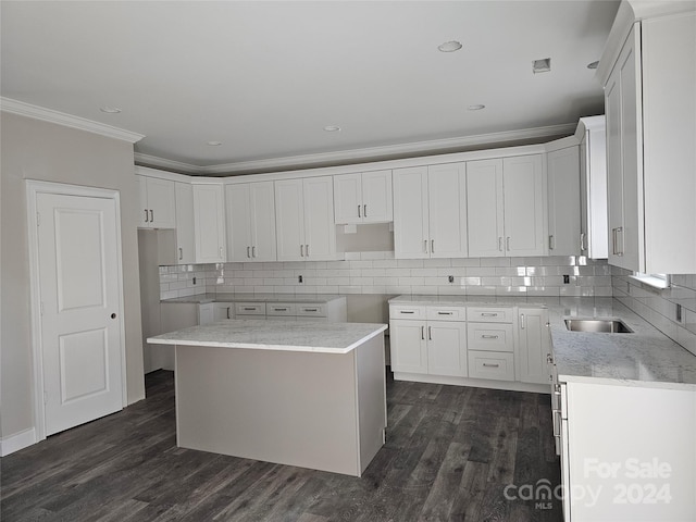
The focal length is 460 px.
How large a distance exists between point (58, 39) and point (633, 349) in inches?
146

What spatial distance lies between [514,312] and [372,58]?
9.53ft

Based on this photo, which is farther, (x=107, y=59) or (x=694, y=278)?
(x=107, y=59)

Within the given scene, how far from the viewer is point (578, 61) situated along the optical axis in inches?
123

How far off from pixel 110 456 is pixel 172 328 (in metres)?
2.48

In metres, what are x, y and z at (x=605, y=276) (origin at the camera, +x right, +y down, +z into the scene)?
(2.71, 0.17, 4.88)

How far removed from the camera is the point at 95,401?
13.9 ft

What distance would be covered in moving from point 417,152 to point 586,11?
3.14 metres

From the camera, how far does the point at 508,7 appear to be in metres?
2.40

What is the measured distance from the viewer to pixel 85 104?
3742 millimetres

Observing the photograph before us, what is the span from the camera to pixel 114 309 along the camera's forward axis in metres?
4.45

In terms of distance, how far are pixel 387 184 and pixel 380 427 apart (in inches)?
113

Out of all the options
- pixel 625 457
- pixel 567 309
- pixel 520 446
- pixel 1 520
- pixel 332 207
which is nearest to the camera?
pixel 625 457

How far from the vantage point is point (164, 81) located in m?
3.29

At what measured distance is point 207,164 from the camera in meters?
6.39

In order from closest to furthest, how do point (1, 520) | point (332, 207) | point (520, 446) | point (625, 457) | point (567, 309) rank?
point (625, 457), point (1, 520), point (520, 446), point (567, 309), point (332, 207)

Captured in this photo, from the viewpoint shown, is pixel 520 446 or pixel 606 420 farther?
pixel 520 446

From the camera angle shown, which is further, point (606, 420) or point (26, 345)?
point (26, 345)

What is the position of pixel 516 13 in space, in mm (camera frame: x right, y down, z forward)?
(895, -1319, 2473)

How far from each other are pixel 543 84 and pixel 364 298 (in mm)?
3232

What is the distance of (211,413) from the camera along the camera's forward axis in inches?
136

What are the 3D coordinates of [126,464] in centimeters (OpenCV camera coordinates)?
(-160, 147, 335)

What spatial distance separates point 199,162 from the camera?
6.22 metres
